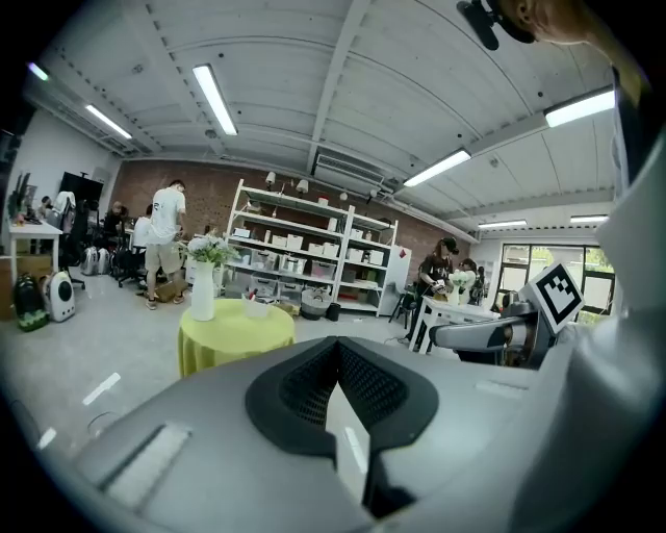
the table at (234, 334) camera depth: 0.47 meters
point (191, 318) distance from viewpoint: 0.46 meters
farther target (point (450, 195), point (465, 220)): point (465, 220)
